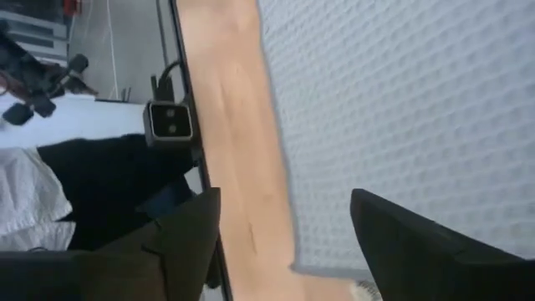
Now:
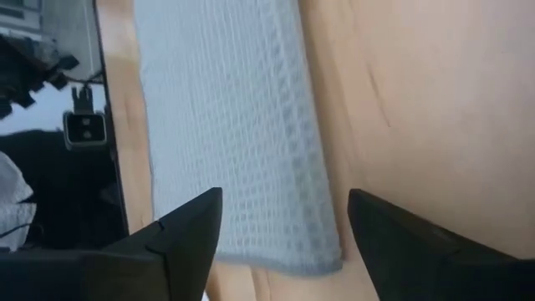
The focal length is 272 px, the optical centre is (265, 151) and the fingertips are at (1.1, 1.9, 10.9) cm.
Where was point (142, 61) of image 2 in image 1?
[268, 24]
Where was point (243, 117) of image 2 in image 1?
out of view
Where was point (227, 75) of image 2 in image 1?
out of view
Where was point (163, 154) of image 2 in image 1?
[307, 139]
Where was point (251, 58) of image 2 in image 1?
out of view
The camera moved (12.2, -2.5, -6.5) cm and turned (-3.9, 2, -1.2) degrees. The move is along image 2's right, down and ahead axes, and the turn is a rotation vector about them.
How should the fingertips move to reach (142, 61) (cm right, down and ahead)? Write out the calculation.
Match in image 1: (268, 24)
Lens distortion: small
With the camera's turn undone = (268, 24) rotated by (3.9, -2, 1.2) degrees = (261, 1)
Parallax in x = 261 - 142 = 119 px
Pixels from centre = 261 - 265 = -4 px
Depth = (focal length · move right - pixels from centre · move ahead) / parallax = (272 · 12.2 - (-4) · (-6.5)) / 119 = (3318.4 - 26) / 119 = 3292.4 / 119 = 27.7 cm
Right of the camera = (x - centre x) · depth / focal length = (142 - 265) · 27.7 / 272 = -12.5 cm
Down from the camera = (y - centre y) · depth / focal length = (61 - 151) · 27.7 / 272 = -9.2 cm
Offset = (right, down, depth) - fingertips = (-12.5, -9.2, 27.7) - (1.1, 1.9, 10.9) = (-13.6, -11.1, 16.8) cm
Is that point where the fingertips would close? no
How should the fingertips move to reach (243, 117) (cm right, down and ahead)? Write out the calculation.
Match in image 1: out of view, so can't triangulate
Depth ≈ 16.7 cm
Right of the camera = (x - centre x) · depth / focal length = (243 - 265) · 16.7 / 272 = -1.4 cm
Down from the camera = (y - centre y) · depth / focal length = (117 - 151) · 16.7 / 272 = -2.1 cm
Offset = (right, down, depth) - fingertips = (-1.4, -2.1, 16.7) - (1.1, 1.9, 10.9) = (-2.5, -4.0, 5.8) cm
Is that point where the fingertips would close? no
